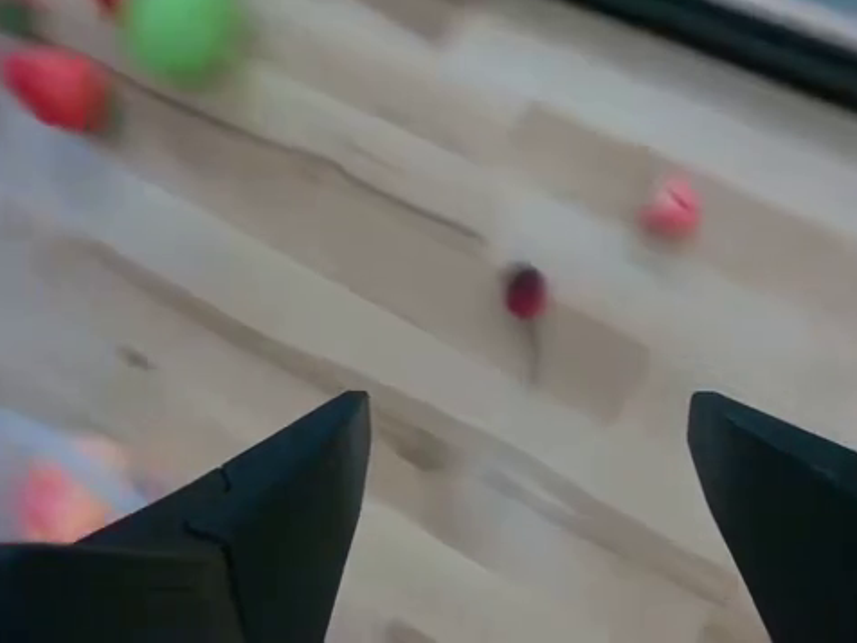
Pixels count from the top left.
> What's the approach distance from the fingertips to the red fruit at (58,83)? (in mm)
243mm
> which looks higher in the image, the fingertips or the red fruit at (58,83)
The red fruit at (58,83)
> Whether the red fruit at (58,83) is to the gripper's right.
No
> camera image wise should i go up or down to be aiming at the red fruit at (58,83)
Up
